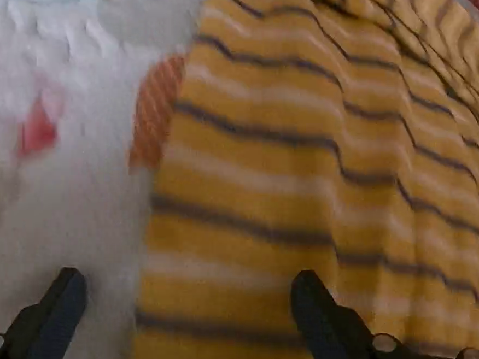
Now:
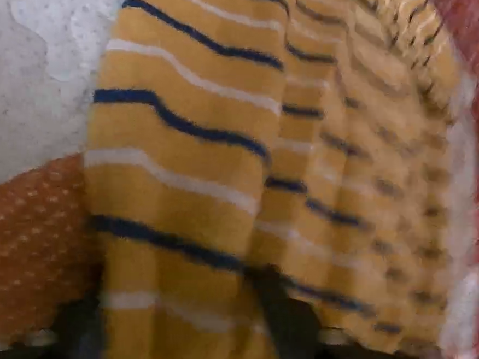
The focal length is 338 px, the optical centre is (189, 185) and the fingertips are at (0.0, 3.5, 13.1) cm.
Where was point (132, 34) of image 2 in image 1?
[170, 250]
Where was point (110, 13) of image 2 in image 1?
[141, 228]
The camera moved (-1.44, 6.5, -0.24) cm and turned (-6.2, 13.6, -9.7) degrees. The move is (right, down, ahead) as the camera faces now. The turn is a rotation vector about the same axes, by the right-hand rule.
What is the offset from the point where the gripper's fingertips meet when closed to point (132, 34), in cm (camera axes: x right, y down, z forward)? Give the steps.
In image 1: (170, 250)
Lens distortion: too large to triangulate
Depth by eye ≈ 12.2 cm
Right of the camera ≈ -2.2 cm
Down from the camera ≈ -5.9 cm
From the fingertips = (right, down, depth) − fingertips = (-2.2, -5.9, 12.2) − (0.0, 3.5, 13.1) = (-2.2, -9.4, -0.9) cm
Is that point where the fingertips would close? no
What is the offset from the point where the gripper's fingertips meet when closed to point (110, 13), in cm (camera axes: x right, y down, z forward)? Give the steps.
In image 1: (141, 228)
Lens distortion: too large to triangulate
Depth by eye ≈ 12.2 cm
Right of the camera ≈ -3.2 cm
Down from the camera ≈ -7.0 cm
From the fingertips = (right, down, depth) − fingertips = (-3.2, -7.0, 12.2) − (0.0, 3.5, 13.1) = (-3.2, -10.5, -0.9) cm
Is that point where the fingertips would close? no
